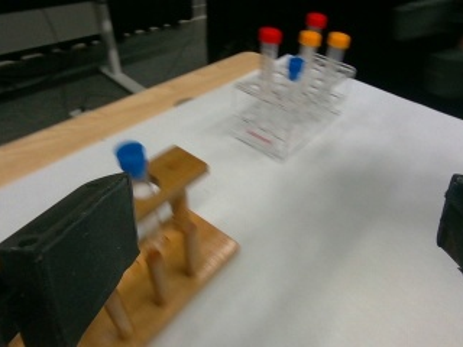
<question>To make 'the orange cap at (310, 39) is ___ the camera than the blue cap at (130, 149)' true, which would you put in the blank, farther from or closer to?</question>
<answer>farther from</answer>
<question>To start with the leftmost of the two items in the image, which should the arm pick up, the orange cap at (310, 39) or the blue cap at (130, 149)?</question>
<answer>the blue cap</answer>
<question>Suppose the orange cap at (310, 39) was accidentally set down in the blue cap at (130, 149)'s spot. To return it, should it go right or left in this view?</question>
<answer>right</answer>
<question>If a gradient fades the image to black at its bottom edge, which of the blue cap at (130, 149) or the orange cap at (310, 39) would be dimmed more?</question>
<answer>the blue cap</answer>
<question>Moving straight from the camera at a steady speed, which of the orange cap at (310, 39) or the blue cap at (130, 149) would be reached later?</question>
<answer>the orange cap</answer>
